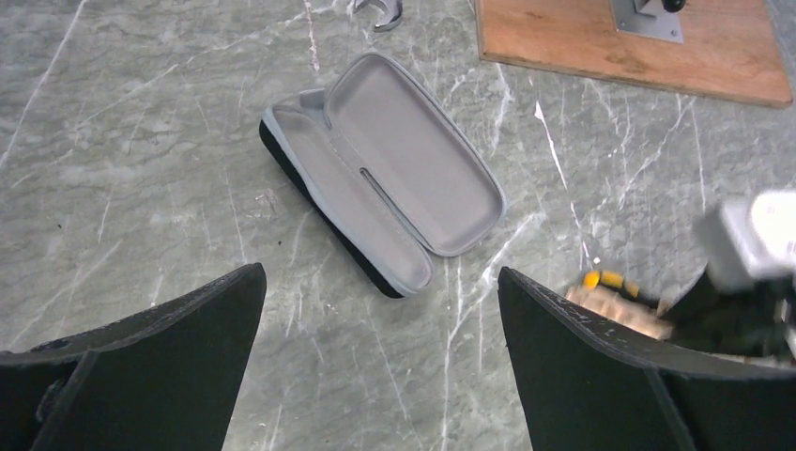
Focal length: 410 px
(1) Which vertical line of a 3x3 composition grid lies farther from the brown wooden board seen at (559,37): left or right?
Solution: left
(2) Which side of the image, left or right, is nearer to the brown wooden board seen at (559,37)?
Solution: right
